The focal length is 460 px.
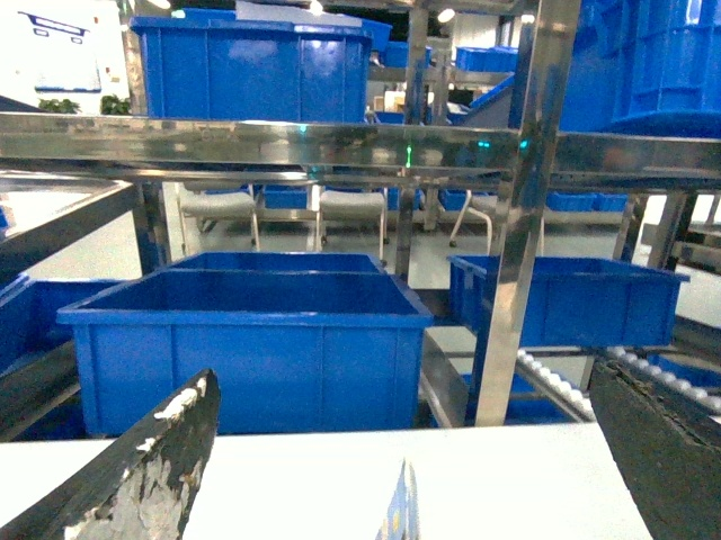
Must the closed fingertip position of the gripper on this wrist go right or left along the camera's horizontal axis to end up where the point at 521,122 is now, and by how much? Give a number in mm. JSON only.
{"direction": "right", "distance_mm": 135}

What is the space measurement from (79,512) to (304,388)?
55.6 cm

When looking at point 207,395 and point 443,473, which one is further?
point 443,473

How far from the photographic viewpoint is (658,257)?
4.102ft

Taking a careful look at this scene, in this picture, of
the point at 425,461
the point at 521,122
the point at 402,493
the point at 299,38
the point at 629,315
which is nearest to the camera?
the point at 402,493

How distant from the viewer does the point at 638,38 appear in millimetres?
453

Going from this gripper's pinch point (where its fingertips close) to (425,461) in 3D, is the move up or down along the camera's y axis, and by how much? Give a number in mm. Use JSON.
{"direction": "down", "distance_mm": 181}

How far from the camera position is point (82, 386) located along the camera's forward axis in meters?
0.584

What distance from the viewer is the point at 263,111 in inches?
27.30

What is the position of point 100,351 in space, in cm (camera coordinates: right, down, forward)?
(-34.2, 9.1, 57.1)

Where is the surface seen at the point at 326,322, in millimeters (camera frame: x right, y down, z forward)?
(-57, 54, 578)

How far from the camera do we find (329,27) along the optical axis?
2.185 ft

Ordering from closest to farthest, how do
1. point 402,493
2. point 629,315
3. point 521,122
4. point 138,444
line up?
1. point 138,444
2. point 402,493
3. point 521,122
4. point 629,315

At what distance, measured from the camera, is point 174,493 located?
0.263 feet

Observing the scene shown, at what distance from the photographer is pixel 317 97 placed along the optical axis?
697 mm

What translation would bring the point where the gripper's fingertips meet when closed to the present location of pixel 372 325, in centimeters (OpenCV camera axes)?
(-0.6, 3.6, 48.5)

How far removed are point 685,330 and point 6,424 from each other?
1354 millimetres

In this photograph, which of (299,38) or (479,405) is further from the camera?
(299,38)

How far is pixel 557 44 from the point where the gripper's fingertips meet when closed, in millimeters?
418

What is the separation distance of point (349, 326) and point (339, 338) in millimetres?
20

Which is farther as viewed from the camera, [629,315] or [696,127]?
[629,315]

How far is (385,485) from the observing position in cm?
47.6

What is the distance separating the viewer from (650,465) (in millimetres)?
85

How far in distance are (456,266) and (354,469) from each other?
2.663ft

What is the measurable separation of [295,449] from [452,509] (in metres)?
0.182

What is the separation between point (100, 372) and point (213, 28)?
502 millimetres

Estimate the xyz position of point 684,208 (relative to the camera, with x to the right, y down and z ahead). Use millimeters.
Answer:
(830, -190, 1189)
